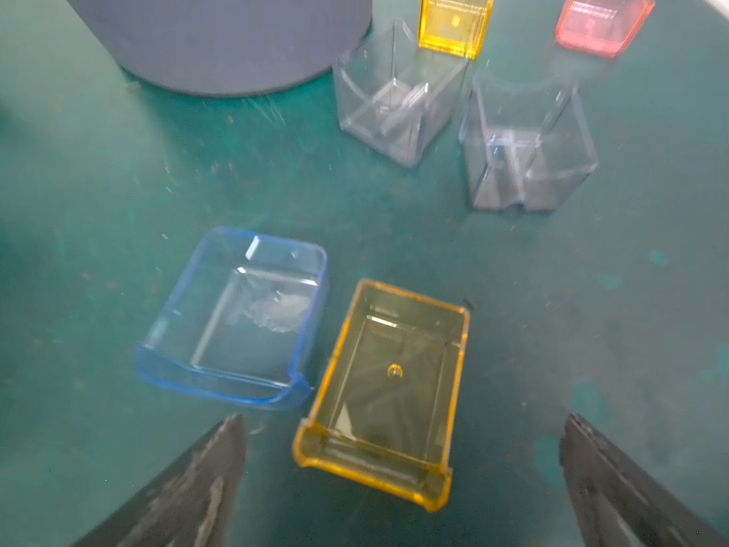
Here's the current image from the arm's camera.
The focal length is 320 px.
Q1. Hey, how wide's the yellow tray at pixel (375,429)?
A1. approx. 53mm

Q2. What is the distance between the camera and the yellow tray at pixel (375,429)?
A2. approx. 129mm

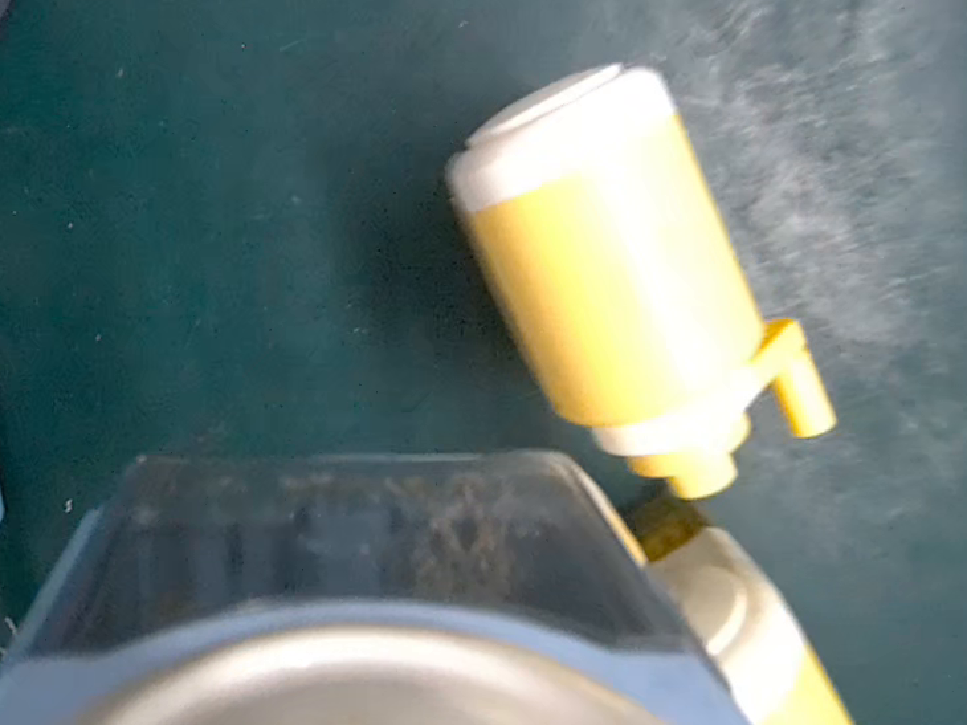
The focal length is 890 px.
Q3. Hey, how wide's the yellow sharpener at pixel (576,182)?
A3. approx. 47mm

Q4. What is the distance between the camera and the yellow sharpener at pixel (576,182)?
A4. approx. 171mm

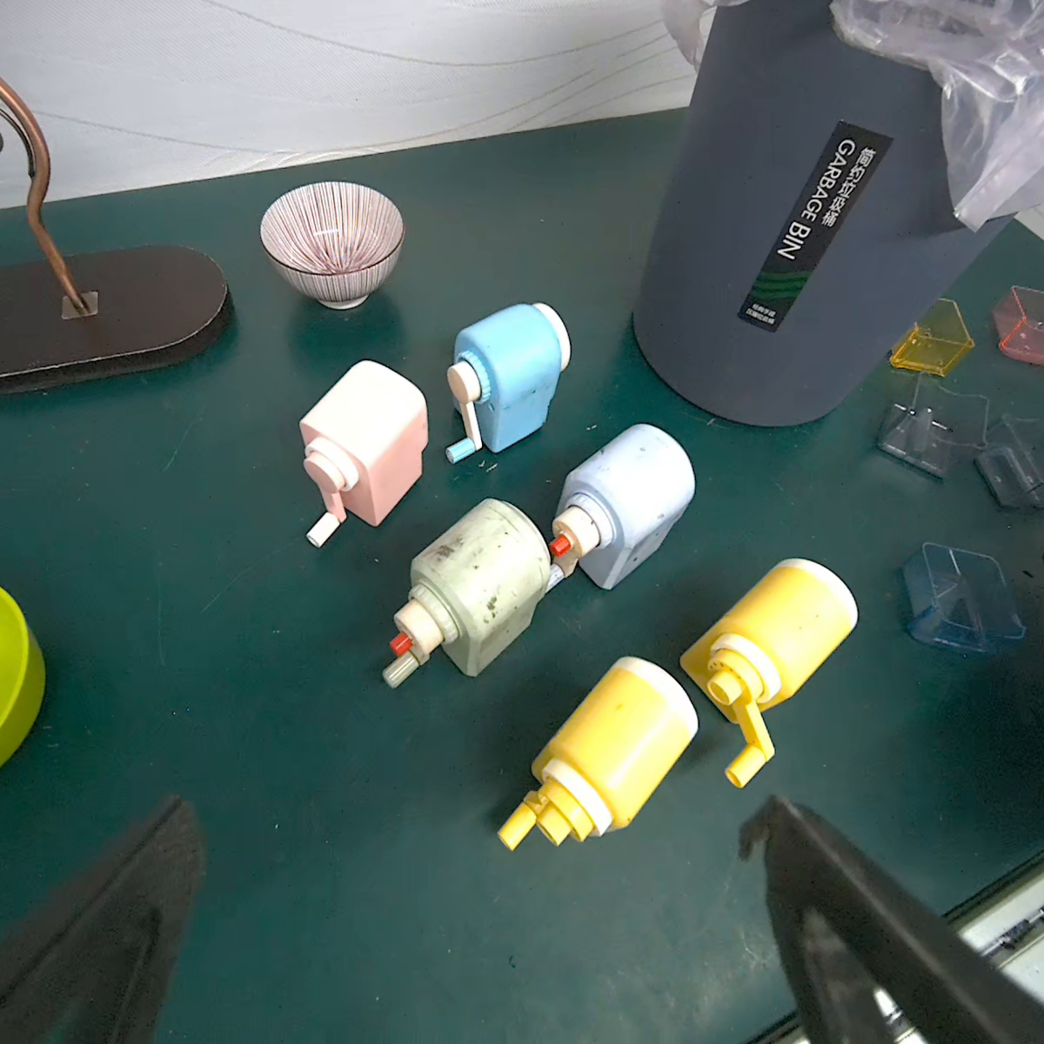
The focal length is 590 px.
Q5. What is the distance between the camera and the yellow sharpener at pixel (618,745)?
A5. approx. 255mm

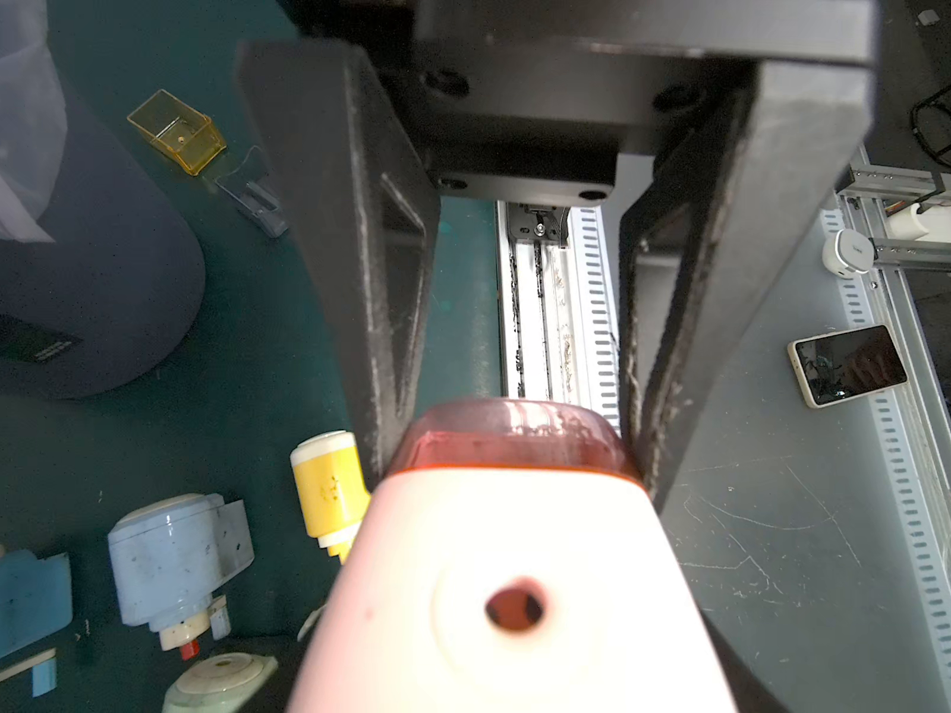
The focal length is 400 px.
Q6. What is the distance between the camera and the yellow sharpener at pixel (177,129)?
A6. approx. 394mm

